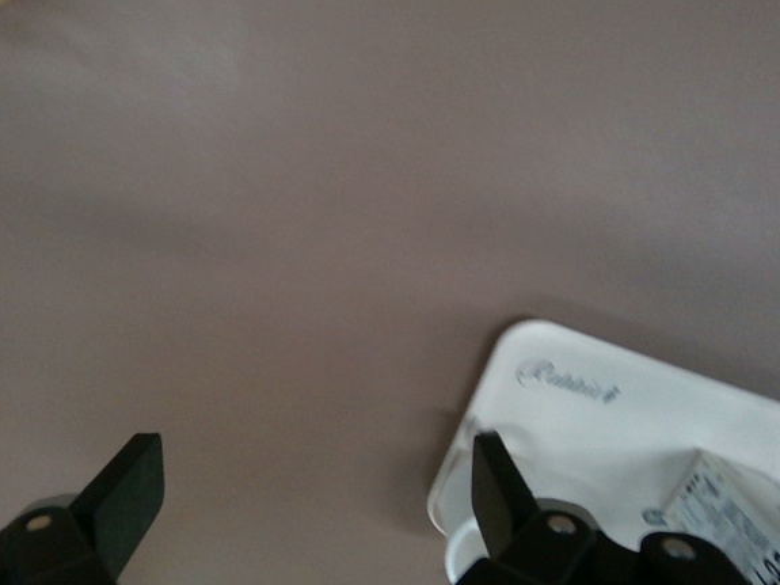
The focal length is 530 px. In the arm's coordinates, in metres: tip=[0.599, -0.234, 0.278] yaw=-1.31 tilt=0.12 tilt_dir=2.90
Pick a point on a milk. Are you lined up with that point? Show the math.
Milk: at (726, 524)
Where the gripper would land: (356, 275)
Gap right in the image ≈ 0.285 m
Gap up in the image ≈ -0.186 m
Image right, in the arm's axes = (cos(yaw), sin(yaw)) = (cos(-1.31), sin(-1.31)) = (0.258, -0.966)
Image up, in the arm's axes = (-sin(yaw), cos(yaw)) = (0.966, 0.258)
Move = gap right × image right + gap up × image up = 0.285 × (0.258, -0.966) + (-0.186) × (0.966, 0.258) = (-0.106, -0.323) m
Goal = tip + move = (0.599, -0.234) + (-0.106, -0.323) = (0.493, -0.557) m
Length of the move = √((-0.106)² + (-0.323)²) = 0.340 m
Lined up (within 0.02 m)? 0.340 ≥ 0.02, so no
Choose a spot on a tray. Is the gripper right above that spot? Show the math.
Tray: at (590, 424)
Where the gripper would land: (356, 275)
Gap right in the image ≈ 0.202 m
Gap up in the image ≈ -0.134 m
Image right, in the arm's axes = (cos(yaw), sin(yaw)) = (cos(-1.31), sin(-1.31)) = (0.258, -0.966)
Image up, in the arm's axes = (-sin(yaw), cos(yaw)) = (0.966, 0.258)
Move = gap right × image right + gap up × image up = 0.202 × (0.258, -0.966) + (-0.134) × (0.966, 0.258) = (-0.077, -0.230) m
Goal = tip + move = (0.599, -0.234) + (-0.077, -0.230) = (0.522, -0.464) m
Length of the move = √((-0.077)² + (-0.230)²) = 0.243 m
Lined up (within 0.02 m)? 0.243 ≥ 0.02, so no
